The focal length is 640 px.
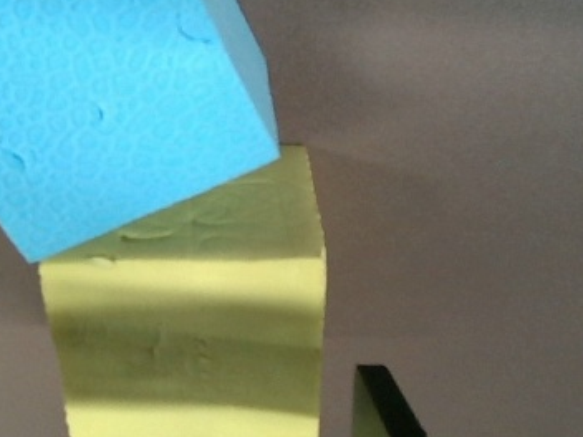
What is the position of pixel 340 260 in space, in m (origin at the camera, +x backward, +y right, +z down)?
(-0.210, 0.015, 0.013)

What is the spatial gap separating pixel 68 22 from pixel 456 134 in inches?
4.73

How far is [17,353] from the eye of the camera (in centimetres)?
22.1

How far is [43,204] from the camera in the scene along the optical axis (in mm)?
124

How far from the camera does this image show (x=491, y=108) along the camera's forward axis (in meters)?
0.186

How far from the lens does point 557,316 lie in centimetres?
22.7

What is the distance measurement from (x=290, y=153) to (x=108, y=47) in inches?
3.23

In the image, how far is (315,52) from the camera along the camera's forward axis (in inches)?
6.82

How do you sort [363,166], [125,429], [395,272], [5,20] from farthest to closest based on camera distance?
1. [395,272]
2. [363,166]
3. [125,429]
4. [5,20]

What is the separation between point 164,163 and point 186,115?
1.1 cm

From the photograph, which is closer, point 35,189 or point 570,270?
point 35,189

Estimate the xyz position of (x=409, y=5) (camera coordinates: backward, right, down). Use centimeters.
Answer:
(-16.9, 3.1, -5.6)

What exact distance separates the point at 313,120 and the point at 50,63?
90 mm

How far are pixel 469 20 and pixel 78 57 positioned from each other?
0.357 ft

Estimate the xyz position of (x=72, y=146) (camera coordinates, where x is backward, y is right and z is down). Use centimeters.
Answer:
(-11.7, -4.2, -1.4)

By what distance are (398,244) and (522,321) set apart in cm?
5.3

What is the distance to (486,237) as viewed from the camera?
209mm

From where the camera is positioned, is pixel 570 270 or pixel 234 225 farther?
pixel 570 270

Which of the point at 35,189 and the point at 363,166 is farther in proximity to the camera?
the point at 363,166

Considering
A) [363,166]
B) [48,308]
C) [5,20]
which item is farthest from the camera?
[363,166]

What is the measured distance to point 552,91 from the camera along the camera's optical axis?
0.607 ft

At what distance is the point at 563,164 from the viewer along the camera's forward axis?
0.197 meters

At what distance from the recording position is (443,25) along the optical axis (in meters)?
0.172
